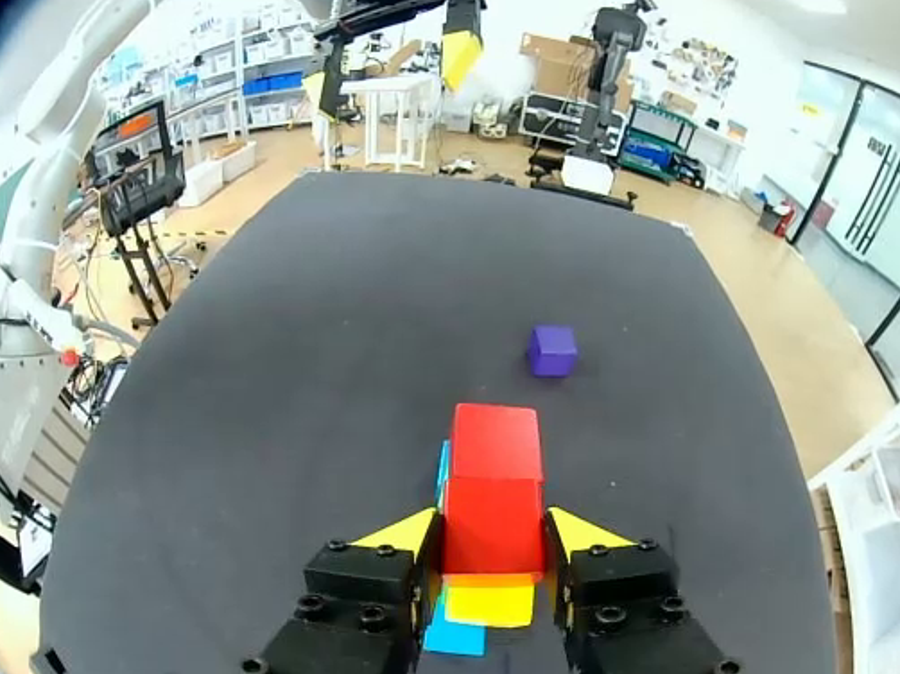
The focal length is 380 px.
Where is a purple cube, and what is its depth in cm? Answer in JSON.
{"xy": [553, 352], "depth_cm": 29.0}
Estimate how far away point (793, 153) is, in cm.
289.6
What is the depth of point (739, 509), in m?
0.254
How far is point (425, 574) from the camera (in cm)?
8.0
